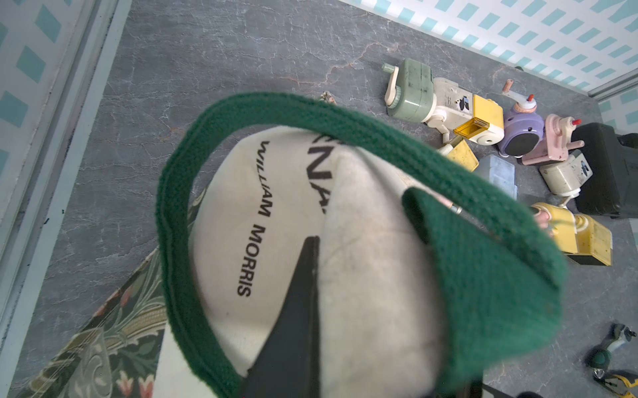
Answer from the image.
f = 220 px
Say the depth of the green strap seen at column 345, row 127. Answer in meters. 0.09m.
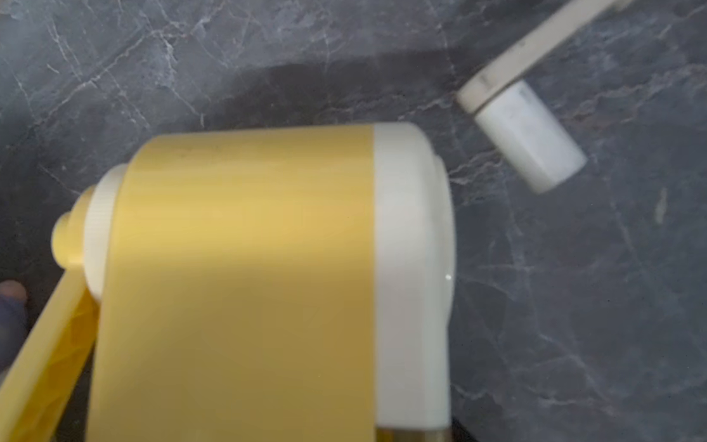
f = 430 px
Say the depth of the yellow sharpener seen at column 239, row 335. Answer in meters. 0.07m.
